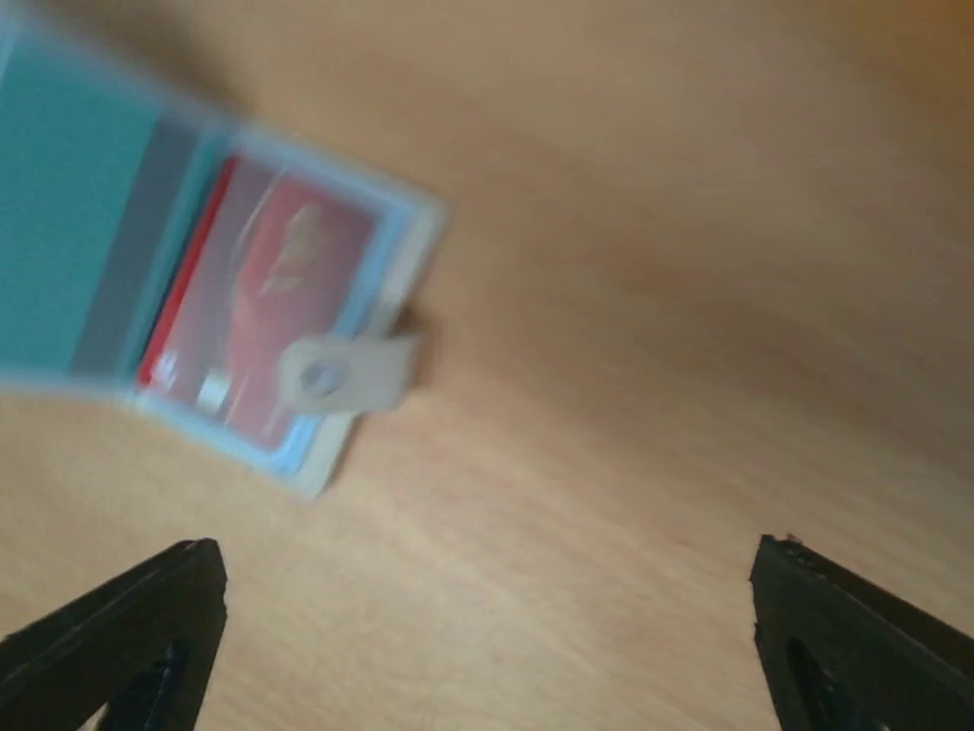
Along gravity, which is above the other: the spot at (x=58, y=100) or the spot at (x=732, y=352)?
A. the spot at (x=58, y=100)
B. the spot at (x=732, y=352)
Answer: A
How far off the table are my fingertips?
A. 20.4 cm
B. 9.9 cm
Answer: B
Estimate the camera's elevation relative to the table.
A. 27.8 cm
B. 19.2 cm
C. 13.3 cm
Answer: B
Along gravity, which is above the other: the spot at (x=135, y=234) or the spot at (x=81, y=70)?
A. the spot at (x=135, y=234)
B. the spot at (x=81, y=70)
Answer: B
